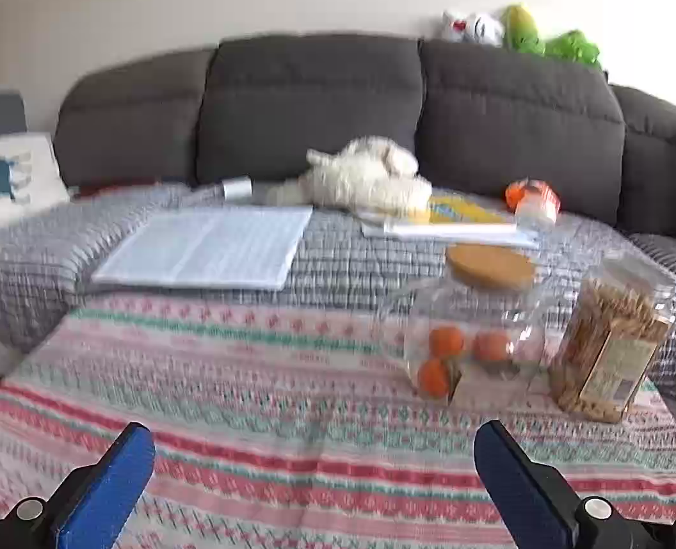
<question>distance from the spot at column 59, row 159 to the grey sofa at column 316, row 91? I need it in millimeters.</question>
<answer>821 mm</answer>
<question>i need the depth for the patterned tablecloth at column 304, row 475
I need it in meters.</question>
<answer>0.262 m</answer>
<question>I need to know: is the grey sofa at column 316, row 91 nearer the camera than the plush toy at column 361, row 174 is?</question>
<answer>no</answer>
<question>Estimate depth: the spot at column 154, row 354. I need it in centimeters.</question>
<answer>39.1 cm</answer>
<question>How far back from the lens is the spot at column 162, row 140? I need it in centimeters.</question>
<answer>97.6 cm</answer>
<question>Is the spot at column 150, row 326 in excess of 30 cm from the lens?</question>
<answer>yes</answer>
